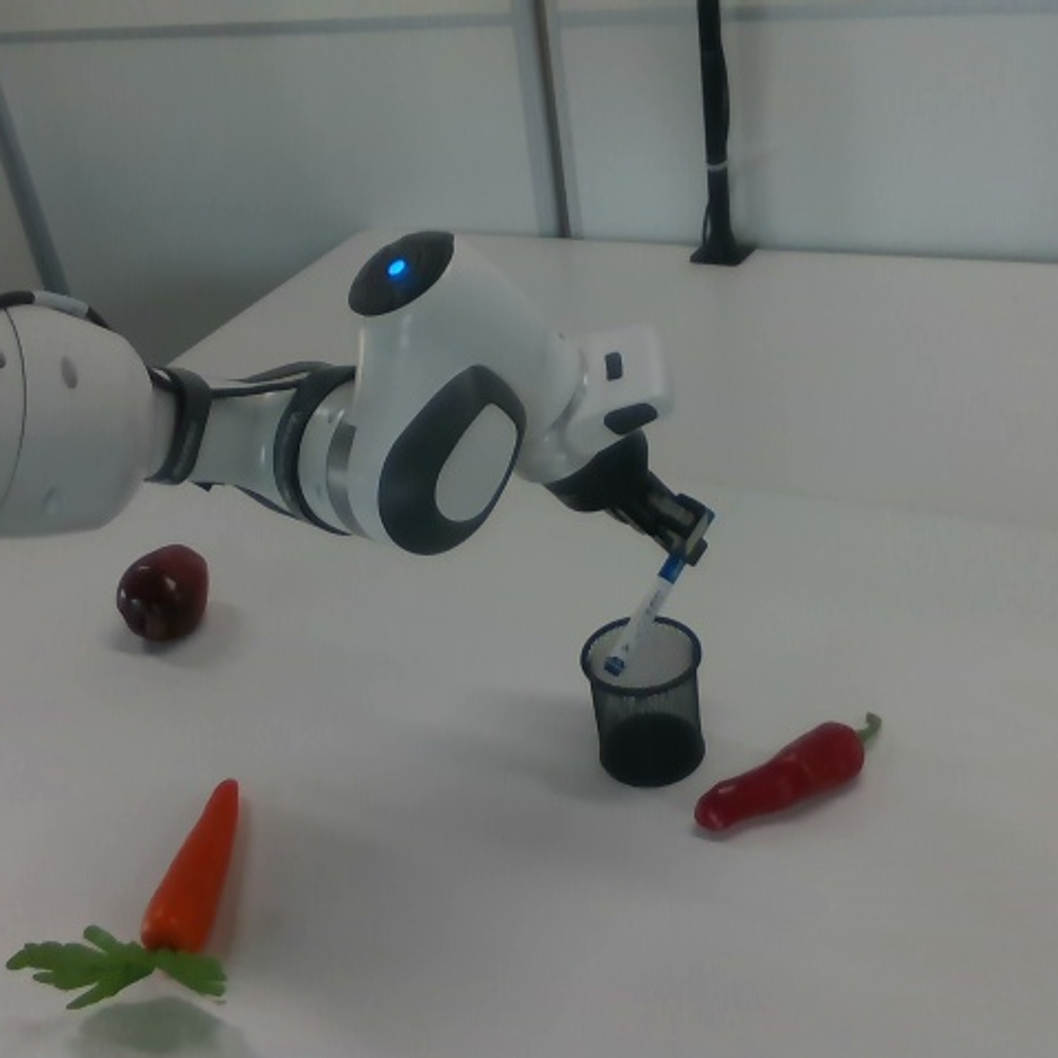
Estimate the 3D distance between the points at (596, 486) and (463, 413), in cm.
15.8
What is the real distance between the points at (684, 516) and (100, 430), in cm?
43.0
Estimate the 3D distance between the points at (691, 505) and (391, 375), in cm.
25.5
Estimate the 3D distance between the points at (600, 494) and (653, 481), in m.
0.042
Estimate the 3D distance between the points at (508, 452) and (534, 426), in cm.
4.9
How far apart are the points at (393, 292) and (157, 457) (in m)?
0.161
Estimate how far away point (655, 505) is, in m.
0.907
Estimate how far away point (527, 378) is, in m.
0.792
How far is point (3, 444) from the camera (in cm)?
56.3
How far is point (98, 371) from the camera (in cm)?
59.2
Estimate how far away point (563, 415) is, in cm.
81.9
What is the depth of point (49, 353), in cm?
57.6
